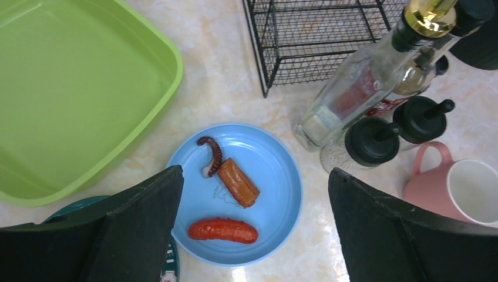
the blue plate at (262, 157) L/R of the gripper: right
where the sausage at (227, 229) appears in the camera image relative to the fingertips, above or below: below
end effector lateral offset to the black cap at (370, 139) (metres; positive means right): 0.14
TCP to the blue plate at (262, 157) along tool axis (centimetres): 16
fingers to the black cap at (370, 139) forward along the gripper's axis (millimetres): 119
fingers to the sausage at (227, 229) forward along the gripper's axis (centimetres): 5
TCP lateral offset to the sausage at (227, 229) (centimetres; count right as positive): -3
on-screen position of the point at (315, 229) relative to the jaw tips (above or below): below
